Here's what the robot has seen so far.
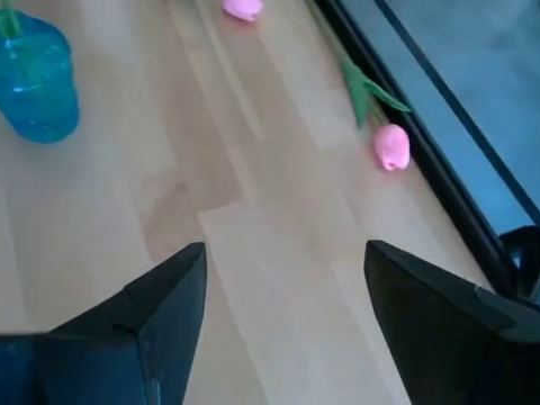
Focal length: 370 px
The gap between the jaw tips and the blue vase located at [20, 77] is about 24.1 centimetres.
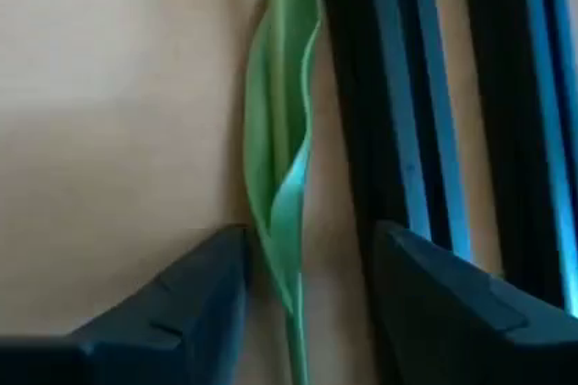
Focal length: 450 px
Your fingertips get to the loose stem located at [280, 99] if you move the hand 0.8 centimetres to the left, 3.5 centimetres up and 0.2 centimetres forward.
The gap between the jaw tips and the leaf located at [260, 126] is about 3.2 centimetres.
